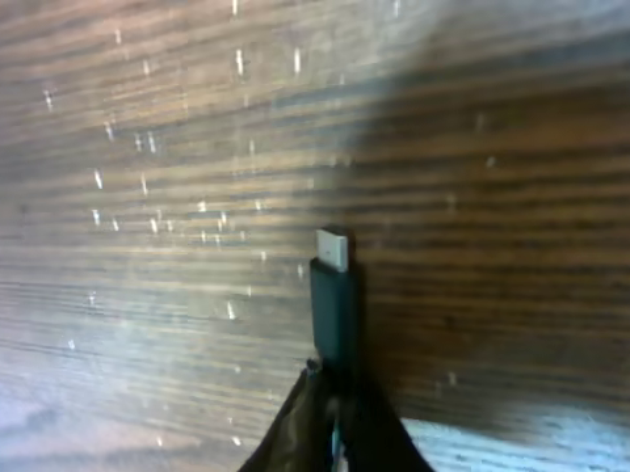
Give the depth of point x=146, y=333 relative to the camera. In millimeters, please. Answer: 128
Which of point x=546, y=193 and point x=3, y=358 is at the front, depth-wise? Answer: point x=546, y=193
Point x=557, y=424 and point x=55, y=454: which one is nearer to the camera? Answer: point x=557, y=424
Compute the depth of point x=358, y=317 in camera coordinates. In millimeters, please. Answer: 92
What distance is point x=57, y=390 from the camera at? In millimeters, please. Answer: 160
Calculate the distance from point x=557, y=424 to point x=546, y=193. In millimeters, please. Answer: 48
